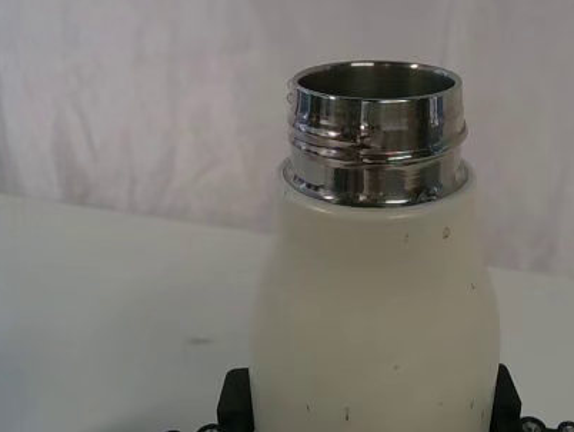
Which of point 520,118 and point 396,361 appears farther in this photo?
point 520,118

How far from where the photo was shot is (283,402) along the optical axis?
0.143 m

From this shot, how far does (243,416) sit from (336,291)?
5.6cm

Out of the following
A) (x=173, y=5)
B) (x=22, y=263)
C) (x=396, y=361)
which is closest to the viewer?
(x=396, y=361)

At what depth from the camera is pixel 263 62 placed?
539 mm

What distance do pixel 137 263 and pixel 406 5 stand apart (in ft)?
1.055

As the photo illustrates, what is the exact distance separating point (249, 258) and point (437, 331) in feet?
1.254

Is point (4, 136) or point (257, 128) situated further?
point (4, 136)

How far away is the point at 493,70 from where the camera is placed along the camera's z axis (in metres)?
0.458

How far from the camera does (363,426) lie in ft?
0.445

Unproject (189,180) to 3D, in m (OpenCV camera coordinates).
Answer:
(-0.107, -0.039, 0.634)

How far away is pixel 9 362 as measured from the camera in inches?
15.67

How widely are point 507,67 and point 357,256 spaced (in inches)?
15.52

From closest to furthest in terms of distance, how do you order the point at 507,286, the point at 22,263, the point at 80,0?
the point at 507,286 → the point at 22,263 → the point at 80,0

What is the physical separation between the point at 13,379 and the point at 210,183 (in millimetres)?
295

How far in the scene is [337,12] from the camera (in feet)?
1.611

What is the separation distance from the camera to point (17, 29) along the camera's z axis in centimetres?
64.2

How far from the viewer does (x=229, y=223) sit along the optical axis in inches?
25.10

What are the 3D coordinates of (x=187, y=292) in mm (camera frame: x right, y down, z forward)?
(-78, 61, 462)

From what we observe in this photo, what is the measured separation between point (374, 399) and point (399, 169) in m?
0.055

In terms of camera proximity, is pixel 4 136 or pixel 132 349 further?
pixel 4 136

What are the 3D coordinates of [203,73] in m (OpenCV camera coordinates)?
(-0.083, -0.143, 0.571)

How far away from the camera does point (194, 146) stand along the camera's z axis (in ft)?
2.007
